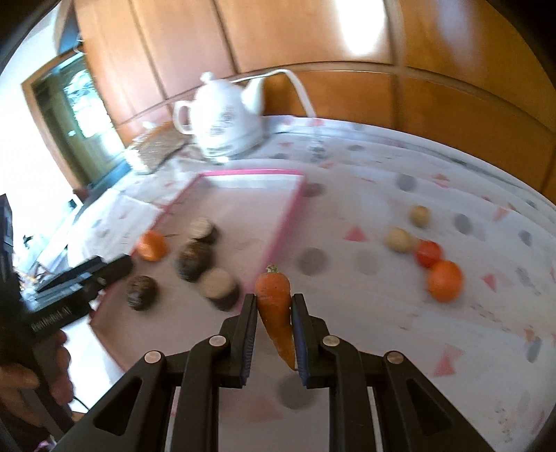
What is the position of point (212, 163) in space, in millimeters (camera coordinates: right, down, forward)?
(-130, -171, 429)

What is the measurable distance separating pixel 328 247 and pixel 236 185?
183 mm

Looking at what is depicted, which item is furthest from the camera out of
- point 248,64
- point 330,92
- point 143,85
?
point 143,85

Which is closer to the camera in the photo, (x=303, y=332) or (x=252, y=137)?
(x=303, y=332)

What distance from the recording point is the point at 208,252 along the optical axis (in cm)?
22.3

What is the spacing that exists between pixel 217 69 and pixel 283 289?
0.602 metres

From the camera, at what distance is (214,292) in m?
0.177

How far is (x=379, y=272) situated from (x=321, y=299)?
0.064m

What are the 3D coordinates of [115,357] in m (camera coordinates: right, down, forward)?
(-0.178, 0.130, 0.167)

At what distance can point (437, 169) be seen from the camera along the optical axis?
26.5cm

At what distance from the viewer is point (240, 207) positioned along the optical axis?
290mm

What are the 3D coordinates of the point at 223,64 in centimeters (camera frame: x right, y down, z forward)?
(-12.9, -46.5, 40.4)

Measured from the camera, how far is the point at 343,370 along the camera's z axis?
60 mm

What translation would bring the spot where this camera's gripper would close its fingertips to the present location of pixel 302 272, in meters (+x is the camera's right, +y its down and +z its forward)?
(0.028, -0.007, 0.074)

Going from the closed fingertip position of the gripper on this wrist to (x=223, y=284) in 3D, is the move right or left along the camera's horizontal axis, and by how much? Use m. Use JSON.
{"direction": "left", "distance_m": 0.044}

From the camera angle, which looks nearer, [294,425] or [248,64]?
[294,425]

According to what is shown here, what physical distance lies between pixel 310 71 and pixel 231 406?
536mm

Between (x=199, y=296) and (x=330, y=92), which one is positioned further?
(x=330, y=92)

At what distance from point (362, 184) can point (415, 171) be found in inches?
4.34

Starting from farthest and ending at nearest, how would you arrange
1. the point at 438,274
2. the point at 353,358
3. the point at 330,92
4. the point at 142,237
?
the point at 330,92, the point at 142,237, the point at 438,274, the point at 353,358

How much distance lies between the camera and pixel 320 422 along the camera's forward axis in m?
0.114

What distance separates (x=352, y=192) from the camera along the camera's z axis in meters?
0.259

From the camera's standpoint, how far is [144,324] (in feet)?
0.647

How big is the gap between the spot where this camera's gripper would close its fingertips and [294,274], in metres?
0.077

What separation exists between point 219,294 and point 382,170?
26.6 centimetres

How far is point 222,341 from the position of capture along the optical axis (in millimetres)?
76

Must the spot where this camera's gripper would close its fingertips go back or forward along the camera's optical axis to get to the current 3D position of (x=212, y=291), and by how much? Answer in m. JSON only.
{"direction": "forward", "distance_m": 0.049}
